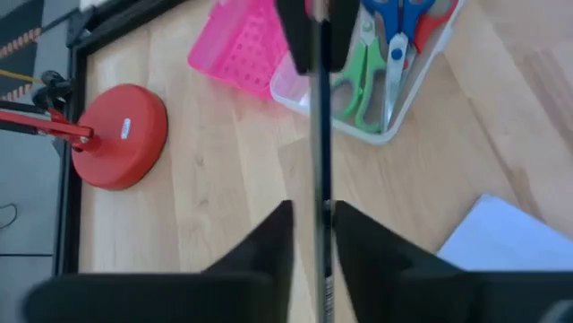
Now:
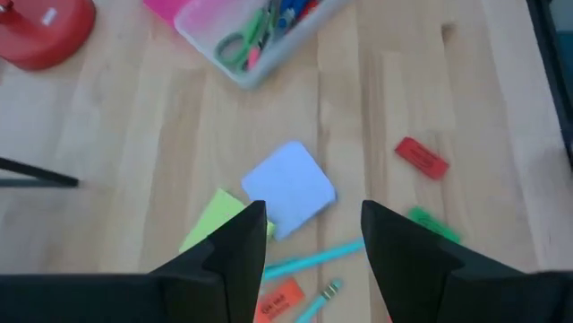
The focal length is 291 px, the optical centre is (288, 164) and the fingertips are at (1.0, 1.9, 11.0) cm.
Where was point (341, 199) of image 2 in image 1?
out of view
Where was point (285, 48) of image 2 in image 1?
[420, 85]
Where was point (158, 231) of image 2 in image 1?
out of view
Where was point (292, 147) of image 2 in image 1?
[486, 204]
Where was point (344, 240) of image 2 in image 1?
out of view
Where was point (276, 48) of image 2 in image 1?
[407, 89]
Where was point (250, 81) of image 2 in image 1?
[390, 137]
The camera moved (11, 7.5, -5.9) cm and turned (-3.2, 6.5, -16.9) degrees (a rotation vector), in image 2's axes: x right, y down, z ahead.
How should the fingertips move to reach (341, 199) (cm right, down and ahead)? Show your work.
Match in image 1: out of view, so can't triangulate
Estimated depth: about 28.5 cm
Right of the camera = (x - centre x) * depth / focal length = (341 - 288) * 28.5 / 291 = 5.2 cm
Down from the camera = (y - centre y) * depth / focal length = (199 - 164) * 28.5 / 291 = 3.4 cm
From the fingertips = (right, down, depth) - fingertips = (5.2, 3.4, 28.5) - (1.0, 1.9, 11.0) = (4.2, 1.5, 17.5) cm
Is that point where the fingertips would close? no
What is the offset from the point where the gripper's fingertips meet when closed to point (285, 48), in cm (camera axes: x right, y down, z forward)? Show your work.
Match in image 1: (420, 85)
Lens distortion: small
Corrected for the turn = (420, 85) rotated by (3.2, -6.5, 16.9) degrees = (402, 108)
Disparity in x = 402 - 285 = 117 px
Pixels from centre = 402 - 288 = 114 px
Depth = (focal length * move right - pixels from centre * move ahead) / disparity = (291 * 11 - 114 * (-5.9)) / 117 = (3201 - (-672.6)) / 117 = 3873.6 / 117 = 33.1 cm
Right of the camera = (x - centre x) * depth / focal length = (285 - 288) * 33.1 / 291 = -0.3 cm
Down from the camera = (y - centre y) * depth / focal length = (48 - 164) * 33.1 / 291 = -13.2 cm
From the fingertips = (right, down, depth) - fingertips = (-0.3, -13.2, 33.1) - (1.0, 1.9, 11.0) = (-1.3, -15.1, 22.1) cm
Is that point where the fingertips would close? no
